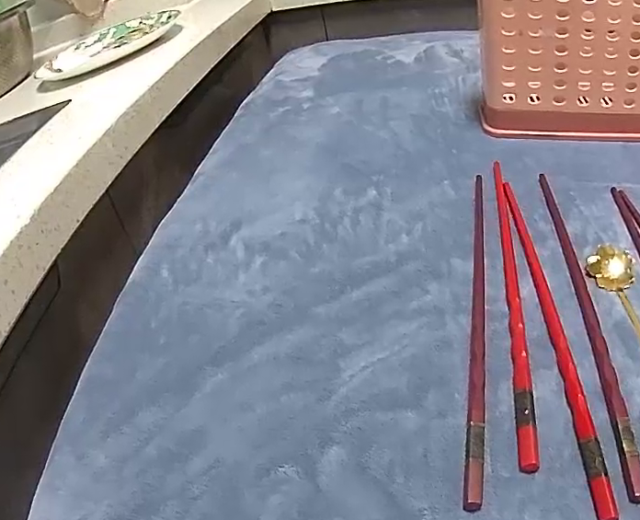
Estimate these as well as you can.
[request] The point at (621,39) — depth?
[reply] Approx. 0.348 meters
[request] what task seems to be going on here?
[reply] it looks like chopsticks and other utensils are being sorted or put away, maybe into the basket.
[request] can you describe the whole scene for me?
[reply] a soft blue-grey cloth covers a surface in what looks like a kitchen, with red and dark reddish chopsticks and a gold flower-shaped utensil laid out on the right. a pink basket with holes stands behind them. along the left is a pale speckled counter with a patterned plate and part of a metal pot on it.
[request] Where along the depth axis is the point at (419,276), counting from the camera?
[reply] Approx. 0.318 meters
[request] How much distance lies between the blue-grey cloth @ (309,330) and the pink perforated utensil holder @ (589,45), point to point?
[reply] Approx. 0.284 meters
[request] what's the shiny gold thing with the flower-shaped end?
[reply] a flower-shaped spoon
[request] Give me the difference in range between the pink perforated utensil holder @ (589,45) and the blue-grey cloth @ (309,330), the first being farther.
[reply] Approx. 0.056 meters
